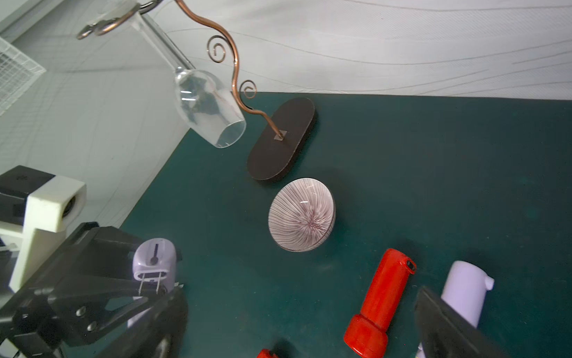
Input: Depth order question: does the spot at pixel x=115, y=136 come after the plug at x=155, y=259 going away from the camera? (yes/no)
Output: yes
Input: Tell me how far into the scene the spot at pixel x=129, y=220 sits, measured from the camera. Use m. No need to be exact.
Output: 0.68 meters
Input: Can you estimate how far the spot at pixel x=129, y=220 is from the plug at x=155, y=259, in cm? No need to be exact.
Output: 55 centimeters
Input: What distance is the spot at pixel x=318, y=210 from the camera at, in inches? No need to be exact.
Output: 16 inches
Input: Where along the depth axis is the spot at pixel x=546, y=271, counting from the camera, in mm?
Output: 253 millimeters
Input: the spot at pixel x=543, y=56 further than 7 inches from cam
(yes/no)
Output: yes
